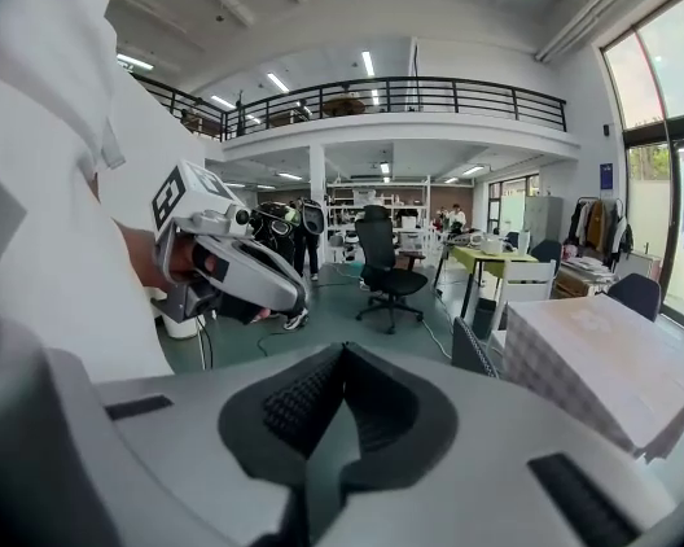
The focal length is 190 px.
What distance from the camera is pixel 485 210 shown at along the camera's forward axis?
4.90m

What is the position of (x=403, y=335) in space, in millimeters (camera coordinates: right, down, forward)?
(562, 577, 1744)

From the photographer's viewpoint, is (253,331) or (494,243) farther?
(253,331)

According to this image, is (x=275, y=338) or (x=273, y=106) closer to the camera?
(x=275, y=338)

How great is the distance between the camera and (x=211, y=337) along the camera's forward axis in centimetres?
169.2

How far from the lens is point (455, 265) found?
367.5cm

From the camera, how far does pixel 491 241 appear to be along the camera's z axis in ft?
4.61

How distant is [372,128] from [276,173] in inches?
134.39

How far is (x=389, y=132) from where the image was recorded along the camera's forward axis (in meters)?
2.80

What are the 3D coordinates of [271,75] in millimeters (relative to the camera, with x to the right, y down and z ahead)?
(-2116, -5569, 3822)

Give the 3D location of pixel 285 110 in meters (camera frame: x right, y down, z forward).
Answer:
(-1.277, -3.507, 3.359)

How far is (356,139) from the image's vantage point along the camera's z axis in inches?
116.81

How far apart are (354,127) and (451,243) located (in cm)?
263.4

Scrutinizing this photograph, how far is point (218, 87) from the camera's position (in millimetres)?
3787

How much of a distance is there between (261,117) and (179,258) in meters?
5.09

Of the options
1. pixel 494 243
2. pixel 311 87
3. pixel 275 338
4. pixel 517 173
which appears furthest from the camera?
pixel 517 173

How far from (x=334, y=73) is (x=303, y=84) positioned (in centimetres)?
104.7

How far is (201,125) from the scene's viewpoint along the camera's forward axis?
317.4 cm

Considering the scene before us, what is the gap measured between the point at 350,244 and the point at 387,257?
2111 mm

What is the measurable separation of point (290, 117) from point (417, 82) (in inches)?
107.52

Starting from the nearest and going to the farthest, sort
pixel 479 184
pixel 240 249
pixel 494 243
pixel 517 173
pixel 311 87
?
pixel 240 249, pixel 494 243, pixel 311 87, pixel 517 173, pixel 479 184

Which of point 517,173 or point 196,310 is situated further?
point 517,173

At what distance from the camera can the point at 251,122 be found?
3728mm
